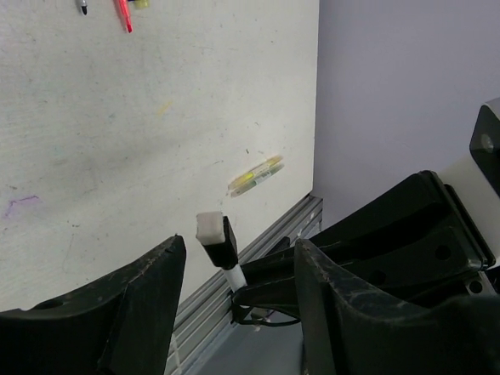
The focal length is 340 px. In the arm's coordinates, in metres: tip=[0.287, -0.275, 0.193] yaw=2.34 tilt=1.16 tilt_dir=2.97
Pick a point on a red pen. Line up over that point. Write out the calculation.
Red pen: at (129, 27)
Where the gripper would land: (20, 193)
Offset right in the picture: about 0.104 m
Offset up in the picture: about 0.119 m
Picture right, in the arm's axes = (cos(yaw), sin(yaw)) = (cos(2.34), sin(2.34)) = (-0.696, 0.718)
Picture up, in the arm's axes = (-sin(yaw), cos(yaw)) = (-0.718, -0.696)
Move = offset right * picture right + offset up * picture up = 0.104 * (-0.696, 0.718) + 0.119 * (-0.718, -0.696) = (-0.158, -0.008) m
Target = tip + move = (0.287, -0.275) + (-0.158, -0.008) = (0.129, -0.283) m
Distance to move = sqrt((-0.158)^2 + (-0.008)^2) = 0.158 m
Lined up before the move (within 0.02 m)? 0.158 >= 0.02, so no
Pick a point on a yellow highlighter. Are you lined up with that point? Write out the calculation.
Yellow highlighter: at (255, 172)
Where the gripper would land: (20, 193)
Offset right in the picture: about 0.327 m
Offset up in the picture: about -0.046 m (measured parallel to the ground, though from here the point appears above the landing spot)
Picture right, in the arm's axes = (cos(yaw), sin(yaw)) = (cos(2.34), sin(2.34)) = (-0.696, 0.718)
Picture up, in the arm's axes = (-sin(yaw), cos(yaw)) = (-0.718, -0.696)
Move = offset right * picture right + offset up * picture up = 0.327 * (-0.696, 0.718) + (-0.046) * (-0.718, -0.696) = (-0.195, 0.267) m
Target = tip + move = (0.287, -0.275) + (-0.195, 0.267) = (0.092, -0.008) m
Distance to move = sqrt((-0.195)^2 + 0.267^2) = 0.331 m
Lined up (within 0.02 m)? 0.331 >= 0.02, so no
